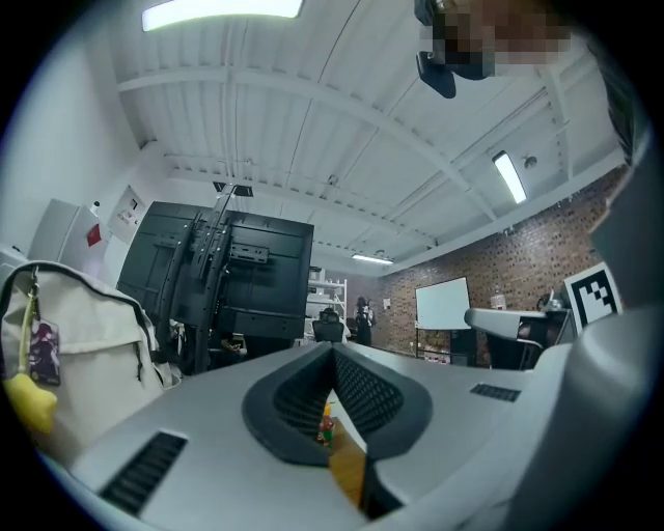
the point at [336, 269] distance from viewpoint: 537 cm
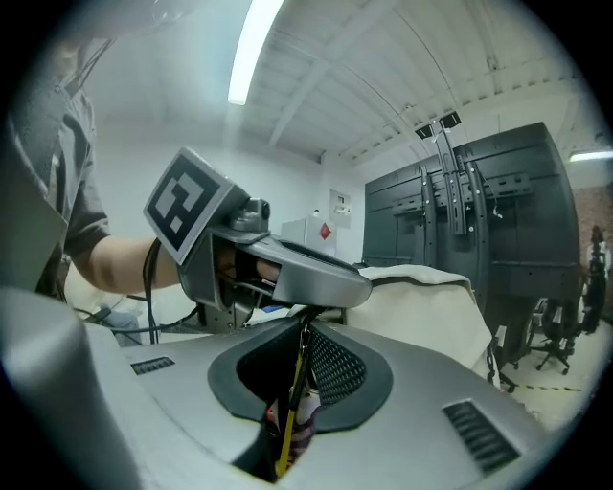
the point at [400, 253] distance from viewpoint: 88 cm
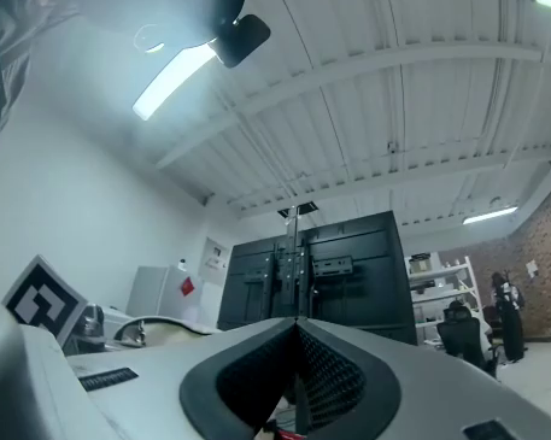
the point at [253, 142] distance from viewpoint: 231 cm
